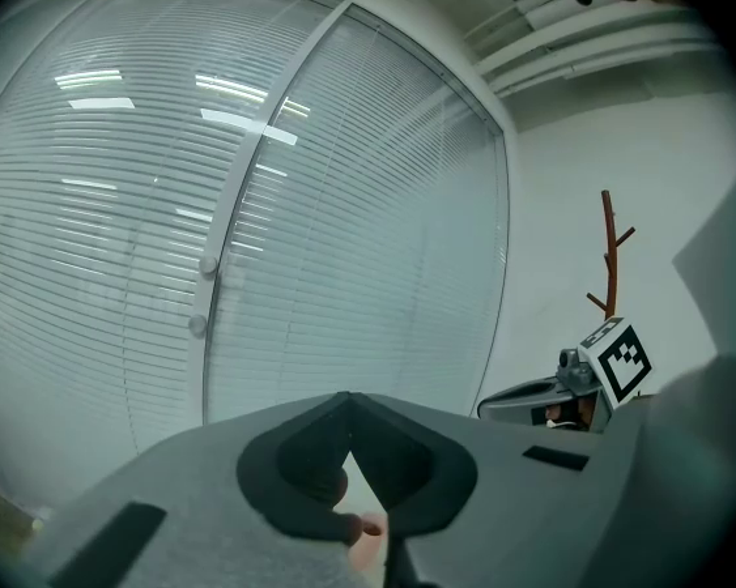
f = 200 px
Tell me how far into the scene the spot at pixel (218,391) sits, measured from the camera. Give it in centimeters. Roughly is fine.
31
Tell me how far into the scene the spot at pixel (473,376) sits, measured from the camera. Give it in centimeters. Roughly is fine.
82
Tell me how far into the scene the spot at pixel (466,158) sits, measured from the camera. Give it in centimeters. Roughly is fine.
69
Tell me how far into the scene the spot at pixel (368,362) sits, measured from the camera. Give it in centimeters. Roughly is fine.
50
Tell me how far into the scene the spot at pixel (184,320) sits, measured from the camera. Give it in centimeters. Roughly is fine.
27
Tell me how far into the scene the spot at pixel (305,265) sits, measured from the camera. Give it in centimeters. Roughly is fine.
39
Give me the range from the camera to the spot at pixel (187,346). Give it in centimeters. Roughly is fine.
27
